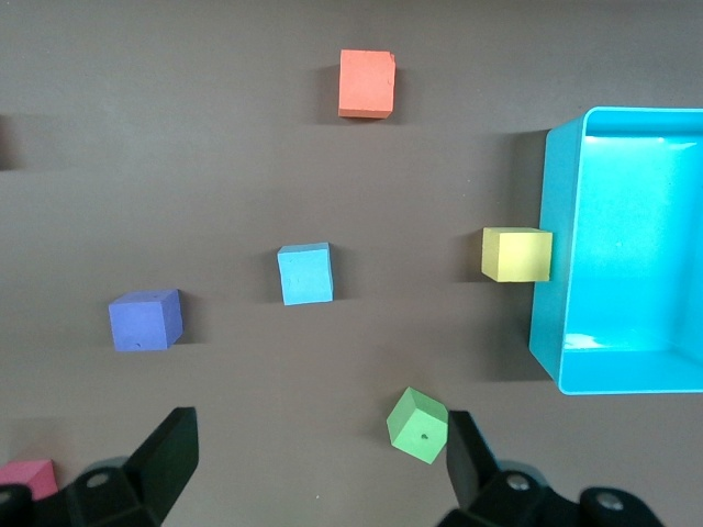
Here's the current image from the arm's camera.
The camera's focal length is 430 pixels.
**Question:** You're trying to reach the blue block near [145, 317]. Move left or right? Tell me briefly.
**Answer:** For alignment with the blue block near [145, 317], the direction of travel is left.

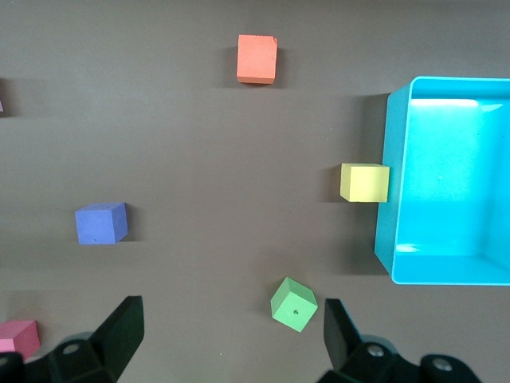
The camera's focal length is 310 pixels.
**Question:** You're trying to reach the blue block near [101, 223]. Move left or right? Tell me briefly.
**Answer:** For alignment with the blue block near [101, 223], the direction of travel is left.

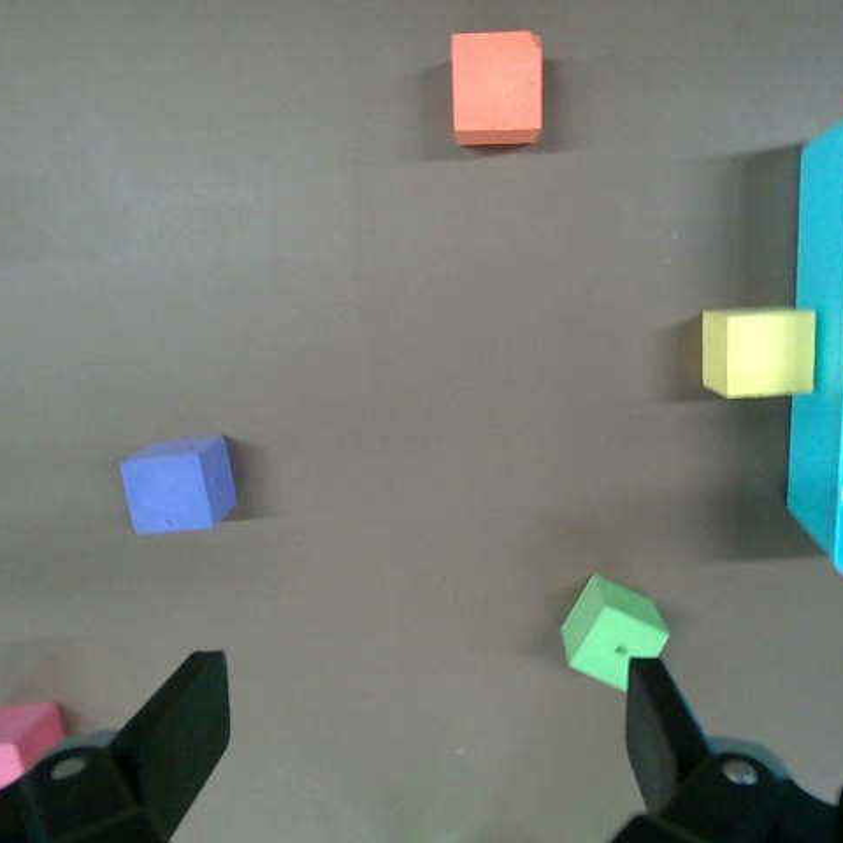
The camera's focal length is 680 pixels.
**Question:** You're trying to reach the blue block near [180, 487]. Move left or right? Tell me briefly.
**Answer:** For alignment with the blue block near [180, 487], the direction of travel is left.

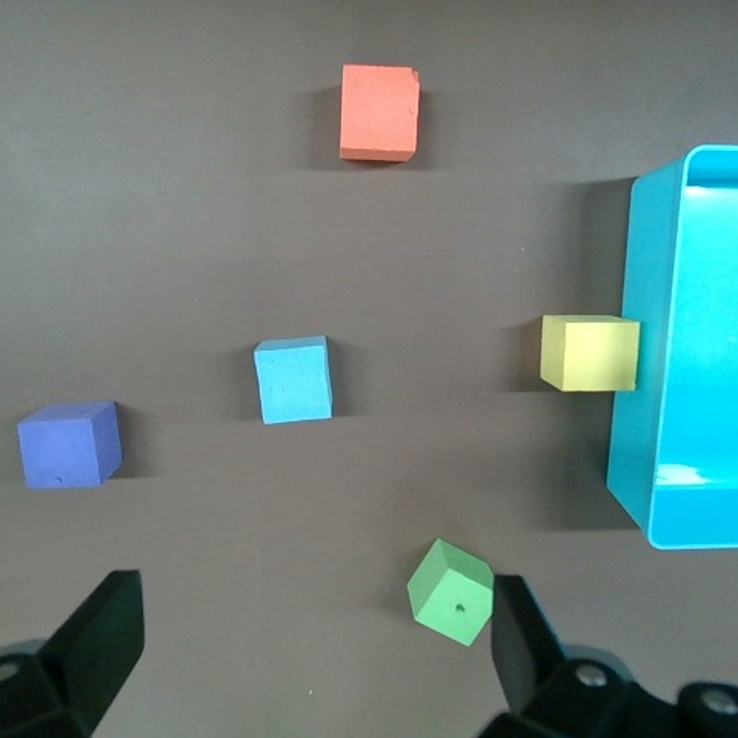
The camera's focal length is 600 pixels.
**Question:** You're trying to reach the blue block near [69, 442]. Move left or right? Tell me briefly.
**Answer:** For alignment with the blue block near [69, 442], the direction of travel is left.

